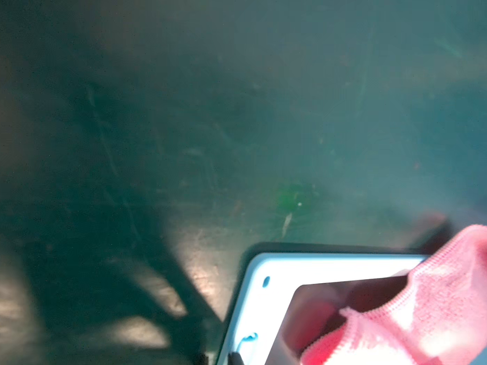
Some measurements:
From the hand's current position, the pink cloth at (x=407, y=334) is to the right.
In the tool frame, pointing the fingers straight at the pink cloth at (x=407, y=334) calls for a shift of 11.4 cm right and 3.9 cm down.
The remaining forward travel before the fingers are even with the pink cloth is 3.3 cm.
